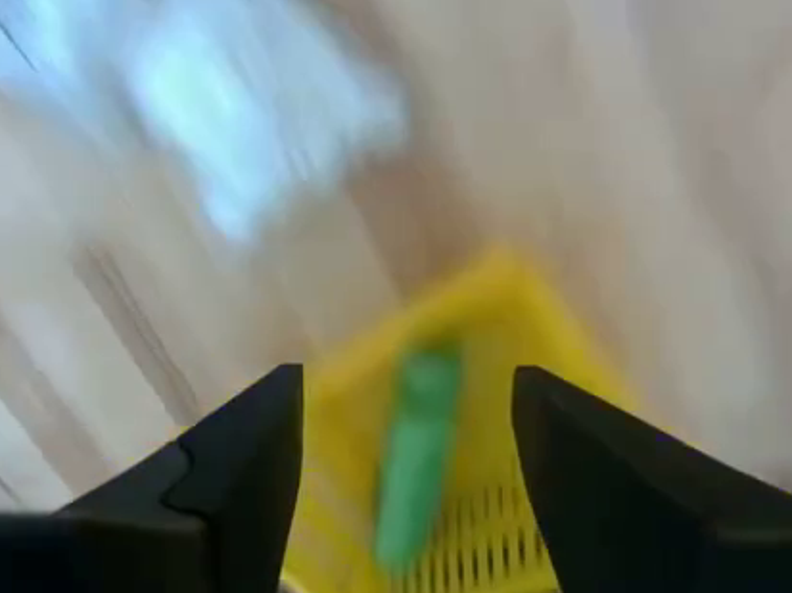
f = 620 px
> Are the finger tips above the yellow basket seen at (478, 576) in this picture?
Yes
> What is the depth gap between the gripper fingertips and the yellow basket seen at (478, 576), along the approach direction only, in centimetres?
9.4 centimetres
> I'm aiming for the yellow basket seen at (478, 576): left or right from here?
Right
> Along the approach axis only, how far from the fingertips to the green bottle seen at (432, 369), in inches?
4.6 inches
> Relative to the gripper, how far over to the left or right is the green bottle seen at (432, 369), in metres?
0.021 metres right
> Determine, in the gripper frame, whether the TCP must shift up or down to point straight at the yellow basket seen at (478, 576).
Down
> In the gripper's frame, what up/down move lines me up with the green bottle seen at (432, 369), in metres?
0.059 metres down
